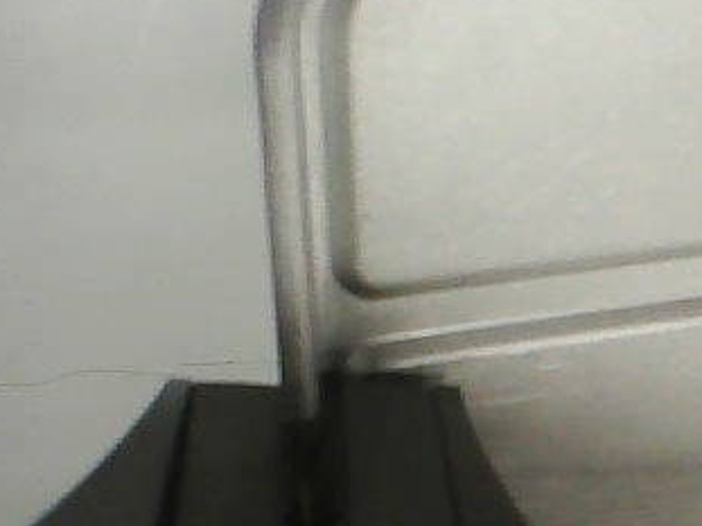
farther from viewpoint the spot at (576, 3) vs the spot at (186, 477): the spot at (576, 3)
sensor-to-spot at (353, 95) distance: 4.8 inches
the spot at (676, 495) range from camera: 5.8 inches
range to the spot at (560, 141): 5.1 inches
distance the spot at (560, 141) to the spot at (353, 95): 1.0 inches
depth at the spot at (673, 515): 5.8 inches
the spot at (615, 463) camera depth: 5.7 inches
